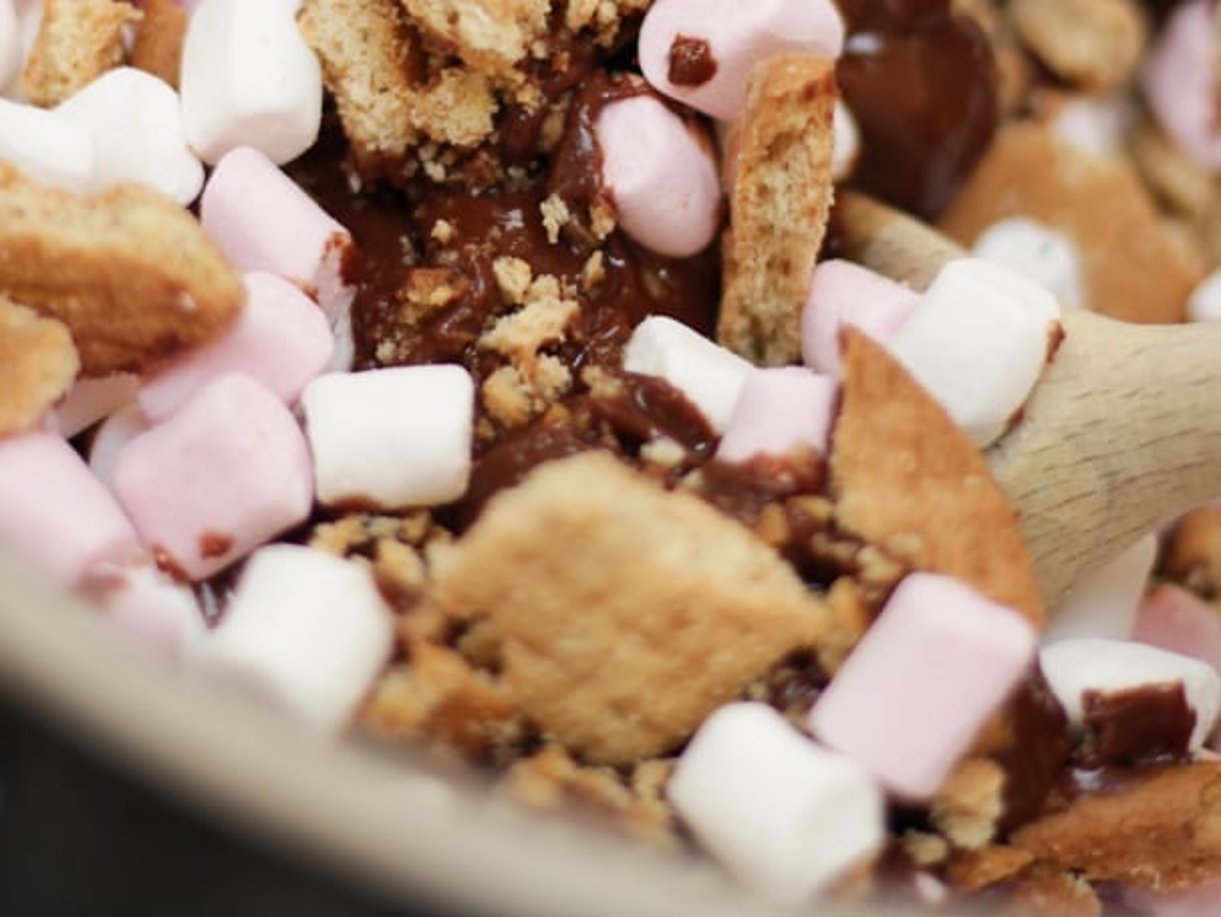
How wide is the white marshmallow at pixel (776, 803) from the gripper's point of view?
0.4 inches
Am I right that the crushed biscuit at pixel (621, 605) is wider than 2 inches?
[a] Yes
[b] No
b
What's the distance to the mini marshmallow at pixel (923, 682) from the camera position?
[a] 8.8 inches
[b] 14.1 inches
a
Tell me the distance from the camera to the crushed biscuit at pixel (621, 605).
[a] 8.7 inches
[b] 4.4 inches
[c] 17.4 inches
a
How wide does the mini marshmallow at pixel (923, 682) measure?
0.4 inches
